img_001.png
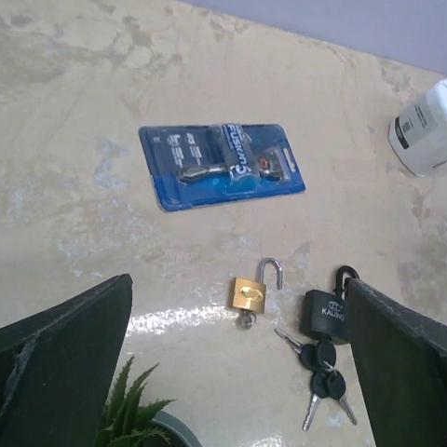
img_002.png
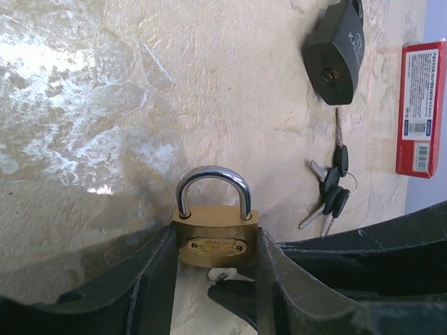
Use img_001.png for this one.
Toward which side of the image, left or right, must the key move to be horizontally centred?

left

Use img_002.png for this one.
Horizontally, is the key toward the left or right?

right

